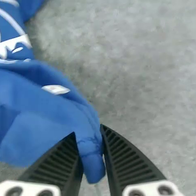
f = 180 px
depth of the point at 185,14 Answer: About 0.311 meters from the camera.
depth of the point at 114,123 Answer: About 0.294 meters from the camera.
depth of the point at 190,12 Answer: About 0.314 meters from the camera.
depth of the point at 7,39 Answer: About 0.224 meters from the camera.
